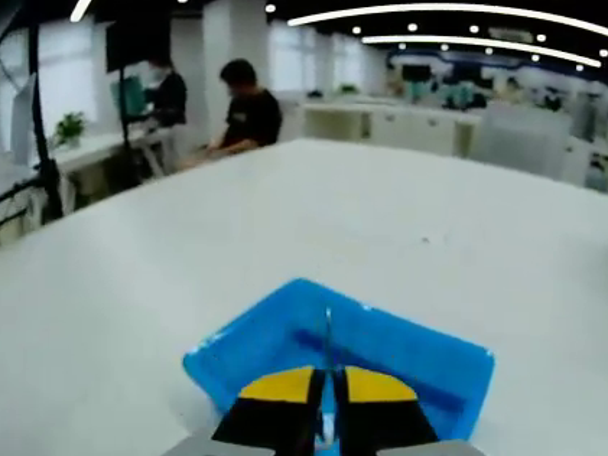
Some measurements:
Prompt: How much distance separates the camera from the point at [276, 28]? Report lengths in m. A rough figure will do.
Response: 4.33 m

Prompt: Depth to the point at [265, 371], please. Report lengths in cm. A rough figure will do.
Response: 23 cm

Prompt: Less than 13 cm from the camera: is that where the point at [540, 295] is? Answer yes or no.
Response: no

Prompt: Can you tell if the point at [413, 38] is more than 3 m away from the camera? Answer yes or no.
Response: yes

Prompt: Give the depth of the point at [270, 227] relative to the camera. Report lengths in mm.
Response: 467 mm

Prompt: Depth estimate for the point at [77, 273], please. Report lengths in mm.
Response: 355 mm

